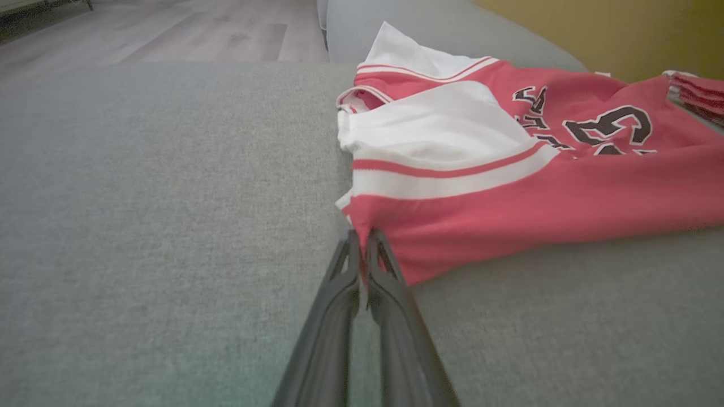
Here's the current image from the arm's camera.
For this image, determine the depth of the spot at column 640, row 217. It's about 145 millimeters away.
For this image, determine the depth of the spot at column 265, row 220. It's about 144 millimeters away.
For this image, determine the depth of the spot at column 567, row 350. It's about 117 millimeters away.
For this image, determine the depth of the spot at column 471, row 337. It's about 117 millimeters away.
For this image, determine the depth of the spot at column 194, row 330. It's about 107 millimeters away.
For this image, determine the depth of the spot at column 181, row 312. It's about 111 millimeters away.
